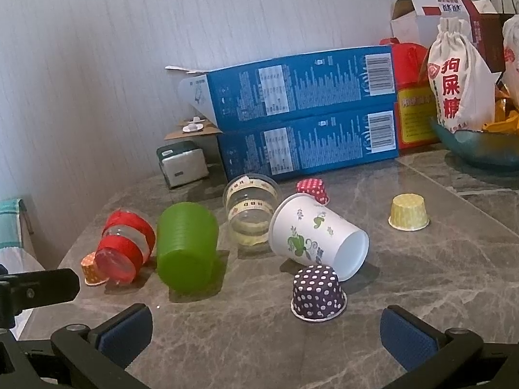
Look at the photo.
Prompt: Where the white paper cup near (x=307, y=232) is the reference, is the green plastic cup near (x=187, y=228) right or left of it in the photo?
Response: left

Prompt: Is the width of the green plastic cup near (x=187, y=228) smaller than 4 centimetres? Reply YES or NO.
Response: NO

Prompt: I need the bowl near (x=494, y=152) at the green plastic cup near (x=187, y=228). Do I move it left or right in the picture?
Response: left

